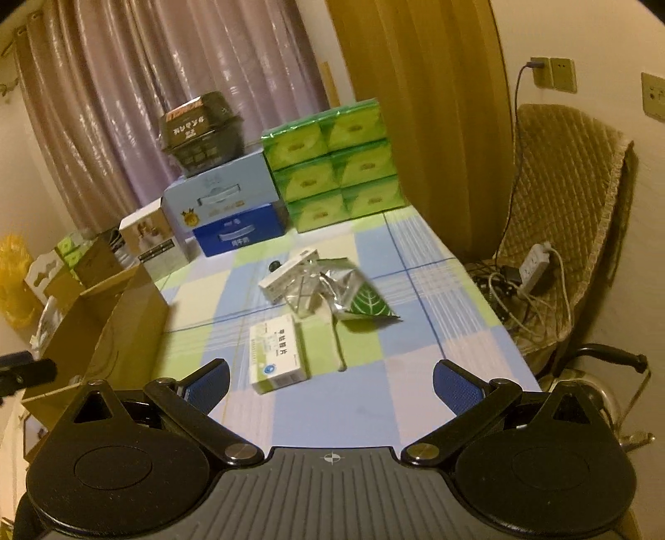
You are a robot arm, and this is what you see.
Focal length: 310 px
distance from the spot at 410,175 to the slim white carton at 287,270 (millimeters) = 555
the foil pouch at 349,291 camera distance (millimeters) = 459
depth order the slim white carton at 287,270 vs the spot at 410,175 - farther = spot at 410,175
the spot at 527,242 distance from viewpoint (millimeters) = 818
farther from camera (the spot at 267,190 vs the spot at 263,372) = spot at 267,190
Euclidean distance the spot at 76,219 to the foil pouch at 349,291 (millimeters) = 2157
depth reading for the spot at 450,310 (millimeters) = 422
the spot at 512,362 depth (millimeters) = 322
